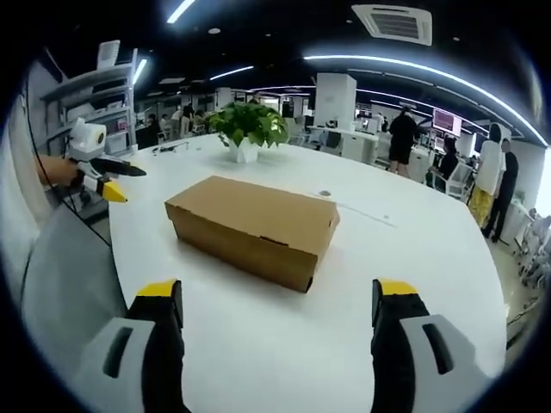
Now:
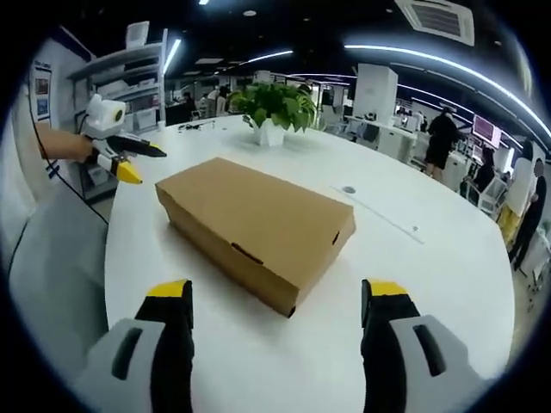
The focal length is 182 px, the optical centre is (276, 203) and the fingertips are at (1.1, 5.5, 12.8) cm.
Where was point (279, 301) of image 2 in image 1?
[296, 280]
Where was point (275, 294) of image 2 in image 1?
[294, 271]
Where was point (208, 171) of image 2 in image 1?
[209, 187]
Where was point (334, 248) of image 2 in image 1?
[329, 232]
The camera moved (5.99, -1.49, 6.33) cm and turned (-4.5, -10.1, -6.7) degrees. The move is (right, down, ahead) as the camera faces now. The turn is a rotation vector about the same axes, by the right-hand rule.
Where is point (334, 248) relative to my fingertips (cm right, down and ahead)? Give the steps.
Same point in image 1: (329, 232)
Lens distortion: small
With the camera's turn undone = (329, 232) rotated by (4.5, 10.1, 6.7) degrees = (362, 227)
Disparity in x = 362 − 334 = 28 px
Pixels from centre = 362 − 276 = 86 px
Depth = (focal length × move right − pixels from centre × move ahead) / disparity = (182 × 5.99 − 86 × 6.33) / 28 = (1090.18 − 544.38) / 28 = 545.8 / 28 = 19.5 cm
Right of the camera ≈ 6.6 cm
Down from the camera ≈ 5.1 cm
Offset = (right, down, depth) − fingertips = (6.6, 5.1, 19.5) − (1.1, 5.5, 12.8) = (5.5, -0.4, 6.7) cm
Between the fingers? no
